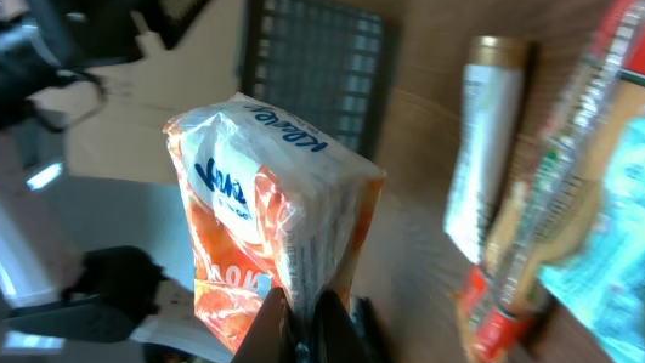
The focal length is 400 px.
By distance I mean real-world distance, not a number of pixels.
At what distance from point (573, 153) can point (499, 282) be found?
0.110 m

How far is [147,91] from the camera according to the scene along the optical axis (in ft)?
3.169

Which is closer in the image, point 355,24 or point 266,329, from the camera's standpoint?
point 266,329

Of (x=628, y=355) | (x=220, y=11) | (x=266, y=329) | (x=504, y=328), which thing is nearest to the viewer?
(x=266, y=329)

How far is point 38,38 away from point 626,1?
1.234 ft

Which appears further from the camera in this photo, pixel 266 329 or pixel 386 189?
pixel 386 189

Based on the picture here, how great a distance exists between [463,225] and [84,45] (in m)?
0.354

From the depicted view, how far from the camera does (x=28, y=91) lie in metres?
0.305

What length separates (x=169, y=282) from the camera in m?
0.475

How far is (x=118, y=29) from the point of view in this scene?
10.22 inches

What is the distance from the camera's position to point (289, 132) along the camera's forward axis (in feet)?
0.313

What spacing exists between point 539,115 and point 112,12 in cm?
33.5

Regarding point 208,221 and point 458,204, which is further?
point 458,204

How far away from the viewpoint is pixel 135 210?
3.040 m

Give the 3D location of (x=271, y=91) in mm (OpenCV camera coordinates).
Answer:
(-88, -155, 671)

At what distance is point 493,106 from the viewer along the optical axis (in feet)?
1.162

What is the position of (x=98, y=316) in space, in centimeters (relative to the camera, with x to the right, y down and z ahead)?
(-23.9, 14.4, 41.6)

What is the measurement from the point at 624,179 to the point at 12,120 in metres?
0.462

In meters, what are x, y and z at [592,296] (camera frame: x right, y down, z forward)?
(0.155, 0.066, 0.232)

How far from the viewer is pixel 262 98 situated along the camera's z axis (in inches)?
26.53

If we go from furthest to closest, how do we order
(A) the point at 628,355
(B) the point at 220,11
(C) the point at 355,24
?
(B) the point at 220,11 → (C) the point at 355,24 → (A) the point at 628,355

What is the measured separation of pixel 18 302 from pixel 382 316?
46.2 centimetres

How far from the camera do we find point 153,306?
0.454 meters
